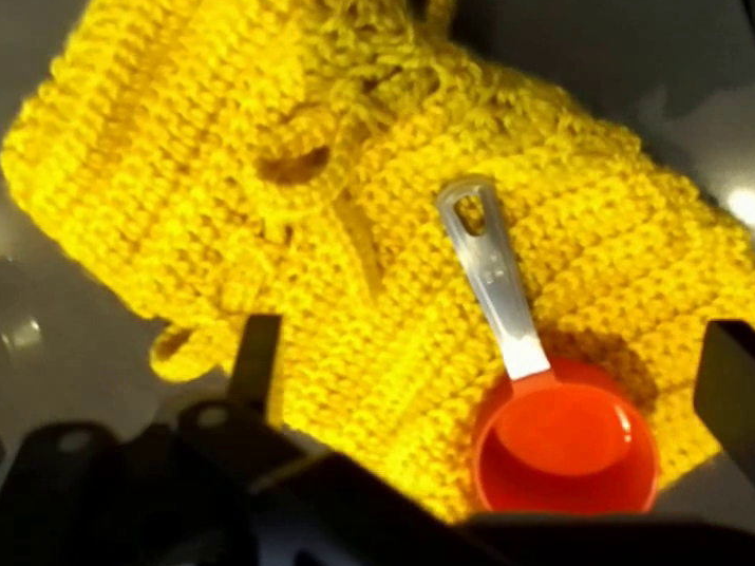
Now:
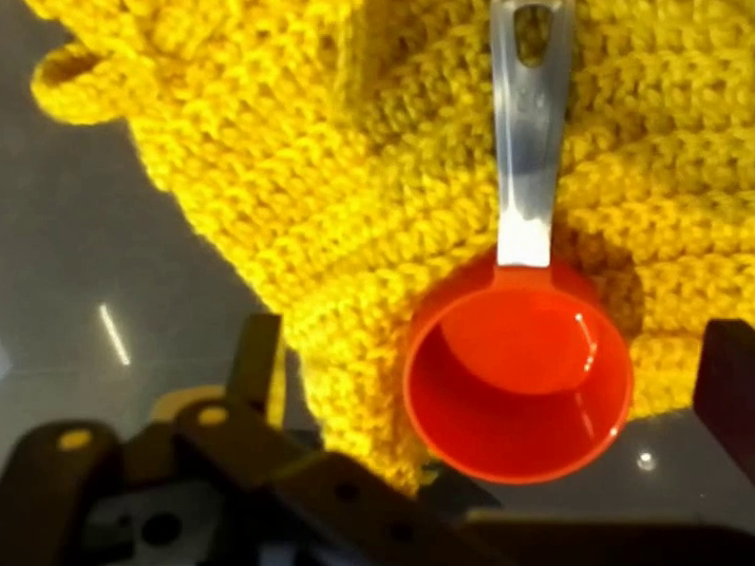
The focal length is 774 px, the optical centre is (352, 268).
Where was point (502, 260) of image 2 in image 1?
[513, 375]
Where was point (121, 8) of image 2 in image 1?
[196, 294]
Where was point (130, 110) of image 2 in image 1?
[221, 358]
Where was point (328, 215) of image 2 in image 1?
[384, 384]
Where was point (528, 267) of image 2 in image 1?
[535, 374]
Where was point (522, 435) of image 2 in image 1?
[597, 507]
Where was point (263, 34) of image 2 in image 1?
[293, 277]
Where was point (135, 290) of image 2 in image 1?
hidden
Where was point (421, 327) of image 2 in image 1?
[477, 445]
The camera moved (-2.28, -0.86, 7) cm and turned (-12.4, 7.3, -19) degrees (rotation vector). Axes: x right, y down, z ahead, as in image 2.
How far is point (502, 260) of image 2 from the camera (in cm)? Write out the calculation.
Same point in image 1: (513, 375)
Lens distortion: small
Without the rotation = (513, 375) rotated by (12.4, -7.3, 19) degrees = (397, 238)
Parallax in x = 397 - 502 = -105 px
Pixels from centre = 397 - 352 = 45 px
Depth = (focal length * move right - pixels from centre * move ahead) / parallax = (774 * (-2.28) - 45 * 7) / (-105) = (-1764.72 - 315) / (-105) = -2079.72 / (-105) = 19.8 cm
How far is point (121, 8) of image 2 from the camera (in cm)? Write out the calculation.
Same point in image 1: (196, 294)
Lens distortion: small
Without the rotation = (196, 294) rotated by (12.4, -7.3, 19) degrees = (115, 53)
Parallax in y = 53 - 8 = 45 px
Pixels from centre = 53 - 268 = -215 px
Depth = (focal length * move down - pixels from centre * move ahead) / parallax = (774 * (-0.86) - (-215) * 7) / 45 = (-665.64 - (-1505)) / 45 = 839.36 / 45 = 18.7 cm
